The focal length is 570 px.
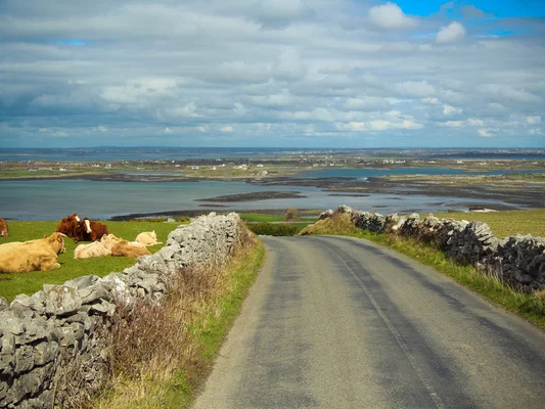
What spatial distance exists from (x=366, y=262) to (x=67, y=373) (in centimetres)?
1889

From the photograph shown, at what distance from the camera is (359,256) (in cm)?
2791

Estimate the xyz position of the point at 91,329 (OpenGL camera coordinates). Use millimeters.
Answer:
(-2620, -1815, -8255)

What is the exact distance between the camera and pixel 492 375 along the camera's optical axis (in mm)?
9528

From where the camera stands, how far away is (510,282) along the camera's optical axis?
16671mm

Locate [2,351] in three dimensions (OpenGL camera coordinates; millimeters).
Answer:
(-2951, -1606, -6248)

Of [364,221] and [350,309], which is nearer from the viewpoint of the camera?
[350,309]

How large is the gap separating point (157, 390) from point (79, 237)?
17.3 metres

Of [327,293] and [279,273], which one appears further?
[279,273]

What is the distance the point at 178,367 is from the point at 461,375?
4.78 meters

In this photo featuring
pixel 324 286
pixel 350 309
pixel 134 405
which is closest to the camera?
pixel 134 405

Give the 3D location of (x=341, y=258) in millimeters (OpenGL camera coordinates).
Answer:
(3277, -2569, -27083)

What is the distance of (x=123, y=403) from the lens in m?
7.99

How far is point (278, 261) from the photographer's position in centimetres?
2694

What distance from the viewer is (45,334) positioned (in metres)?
6.93

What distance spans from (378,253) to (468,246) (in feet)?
26.8

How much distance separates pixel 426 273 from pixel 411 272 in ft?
1.93

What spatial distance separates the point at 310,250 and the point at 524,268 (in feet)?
54.8

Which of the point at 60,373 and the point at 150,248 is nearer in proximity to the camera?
the point at 60,373

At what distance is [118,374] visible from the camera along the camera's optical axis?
28.9 ft

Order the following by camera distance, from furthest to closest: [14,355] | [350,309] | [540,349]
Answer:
[350,309]
[540,349]
[14,355]

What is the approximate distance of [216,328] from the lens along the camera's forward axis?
1272 centimetres

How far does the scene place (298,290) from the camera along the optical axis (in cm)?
1797
